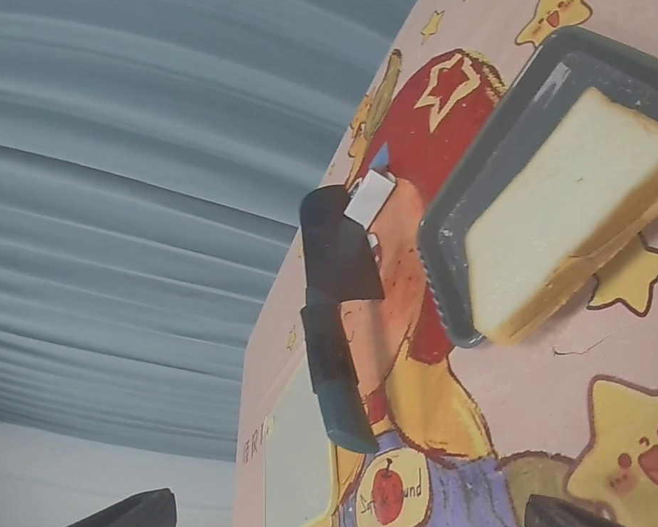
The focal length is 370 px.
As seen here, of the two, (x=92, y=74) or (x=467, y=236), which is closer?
(x=467, y=236)

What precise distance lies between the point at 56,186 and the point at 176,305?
70.8 cm

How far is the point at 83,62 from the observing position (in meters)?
0.887

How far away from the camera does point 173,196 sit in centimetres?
116.6

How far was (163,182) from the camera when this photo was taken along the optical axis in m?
1.104

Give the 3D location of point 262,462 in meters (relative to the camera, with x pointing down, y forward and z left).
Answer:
(0.311, 0.531, 0.109)

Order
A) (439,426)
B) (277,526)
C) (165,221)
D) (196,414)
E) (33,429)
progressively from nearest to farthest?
(439,426) < (277,526) < (165,221) < (196,414) < (33,429)

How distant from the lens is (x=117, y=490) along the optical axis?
9.391 ft

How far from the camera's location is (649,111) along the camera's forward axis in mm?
110

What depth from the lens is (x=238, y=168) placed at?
1.139 meters

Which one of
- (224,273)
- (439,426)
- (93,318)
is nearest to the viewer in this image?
(439,426)

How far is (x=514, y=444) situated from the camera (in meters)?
0.137

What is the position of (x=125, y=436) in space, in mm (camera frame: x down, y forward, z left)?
(1464, 2831, 1819)

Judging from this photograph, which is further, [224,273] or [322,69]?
[224,273]

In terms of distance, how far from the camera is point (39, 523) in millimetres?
2422

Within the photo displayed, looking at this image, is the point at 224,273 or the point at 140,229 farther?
the point at 224,273

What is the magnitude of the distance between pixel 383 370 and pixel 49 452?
160.17 inches

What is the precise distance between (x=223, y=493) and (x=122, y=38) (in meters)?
3.723

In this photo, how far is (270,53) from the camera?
888 mm

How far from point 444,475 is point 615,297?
122 mm

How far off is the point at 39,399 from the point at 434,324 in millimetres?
3241

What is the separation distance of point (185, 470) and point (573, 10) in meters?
4.001

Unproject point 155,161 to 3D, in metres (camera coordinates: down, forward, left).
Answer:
(-0.318, 1.081, 0.528)
